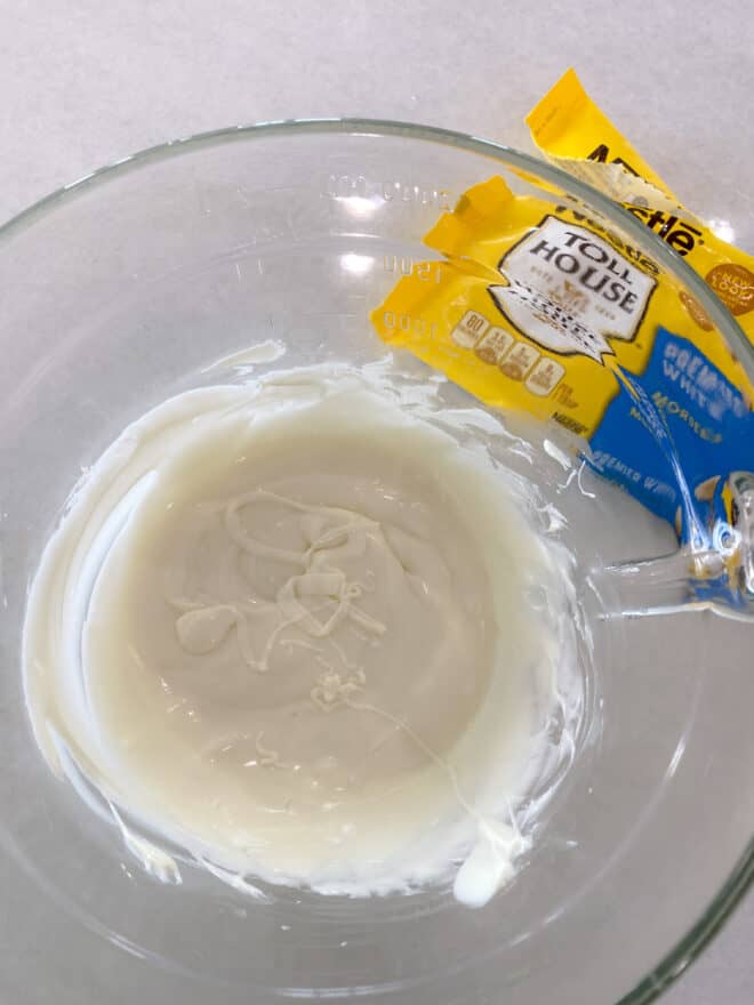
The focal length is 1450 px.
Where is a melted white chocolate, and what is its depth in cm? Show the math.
Position in the image: (298, 640)
Endpoints: (83, 484), (518, 795)
Apparent size = sqrt((518 - 83)^2 + (795 - 484)^2) = 535 px
Actual size ≈ 13.5 cm
Depth = focal length * actual size / apparent size = 1450 * 13.5 / 535 = 36.6 cm
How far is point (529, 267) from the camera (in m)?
0.349
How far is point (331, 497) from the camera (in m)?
0.382
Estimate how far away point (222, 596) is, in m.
0.369
